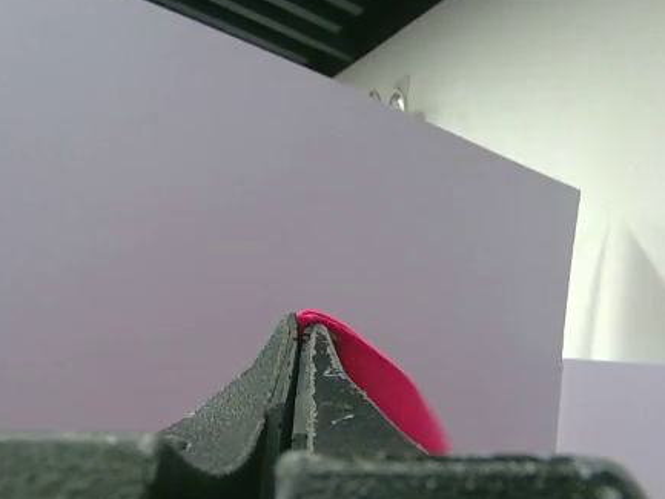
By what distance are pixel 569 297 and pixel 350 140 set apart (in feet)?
2.071

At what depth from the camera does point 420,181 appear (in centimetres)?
93.2

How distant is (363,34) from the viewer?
2.407 m

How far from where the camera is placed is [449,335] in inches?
37.31

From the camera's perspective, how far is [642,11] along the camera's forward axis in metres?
1.267

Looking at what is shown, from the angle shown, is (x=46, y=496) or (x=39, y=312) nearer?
(x=46, y=496)

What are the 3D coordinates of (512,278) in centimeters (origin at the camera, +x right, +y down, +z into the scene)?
(30.8, 5.0, 103.3)

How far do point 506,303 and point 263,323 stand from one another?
1.491 ft

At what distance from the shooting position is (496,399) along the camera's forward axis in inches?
39.13

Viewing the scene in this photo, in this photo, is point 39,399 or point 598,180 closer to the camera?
point 39,399

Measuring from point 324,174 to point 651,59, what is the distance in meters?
0.802

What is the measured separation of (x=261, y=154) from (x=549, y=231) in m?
0.579

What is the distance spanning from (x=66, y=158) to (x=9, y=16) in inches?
6.25

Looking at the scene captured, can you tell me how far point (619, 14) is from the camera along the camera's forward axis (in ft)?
4.334

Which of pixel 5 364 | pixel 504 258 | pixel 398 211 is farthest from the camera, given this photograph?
pixel 504 258

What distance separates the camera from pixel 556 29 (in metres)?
1.484

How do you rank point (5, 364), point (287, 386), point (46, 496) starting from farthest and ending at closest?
point (5, 364) → point (287, 386) → point (46, 496)

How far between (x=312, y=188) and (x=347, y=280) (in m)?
0.139

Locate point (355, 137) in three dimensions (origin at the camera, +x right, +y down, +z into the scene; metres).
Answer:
(0.033, -0.161, 0.871)

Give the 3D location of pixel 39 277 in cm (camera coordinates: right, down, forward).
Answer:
(-31.4, 3.0, 63.9)

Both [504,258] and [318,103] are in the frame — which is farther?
[504,258]

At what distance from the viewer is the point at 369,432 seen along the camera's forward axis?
8.1 centimetres

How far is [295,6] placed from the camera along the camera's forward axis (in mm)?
2358
